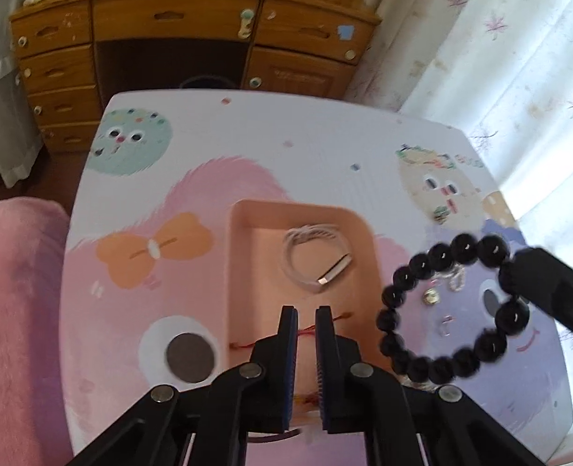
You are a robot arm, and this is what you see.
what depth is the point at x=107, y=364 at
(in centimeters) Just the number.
18.7

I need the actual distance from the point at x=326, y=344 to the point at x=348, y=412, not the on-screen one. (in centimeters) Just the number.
2.9

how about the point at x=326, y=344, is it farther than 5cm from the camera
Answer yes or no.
Yes.

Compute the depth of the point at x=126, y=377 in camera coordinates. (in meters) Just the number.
0.187

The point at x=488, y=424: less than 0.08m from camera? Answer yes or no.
Yes.

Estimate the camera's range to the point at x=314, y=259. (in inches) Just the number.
10.9

